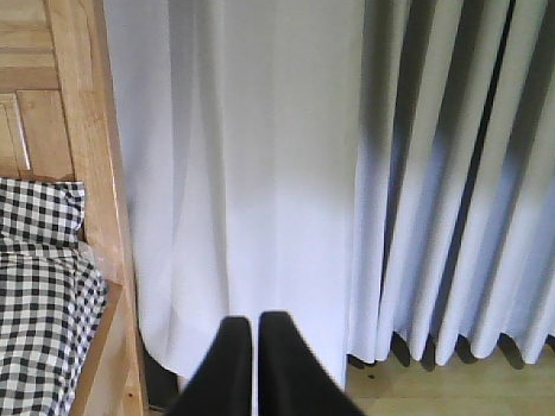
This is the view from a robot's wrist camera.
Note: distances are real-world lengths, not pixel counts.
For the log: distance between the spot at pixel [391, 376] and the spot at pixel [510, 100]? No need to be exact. 688 millimeters
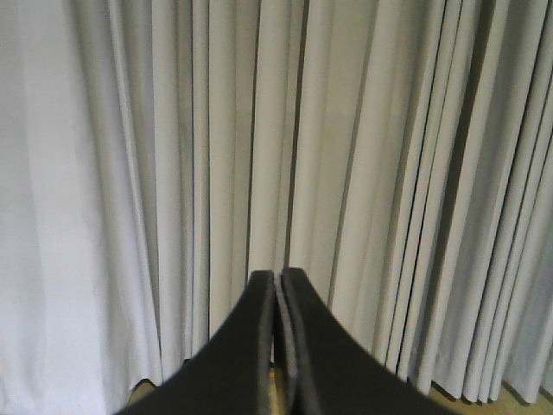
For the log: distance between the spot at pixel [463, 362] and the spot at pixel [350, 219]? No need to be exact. 575 millimeters
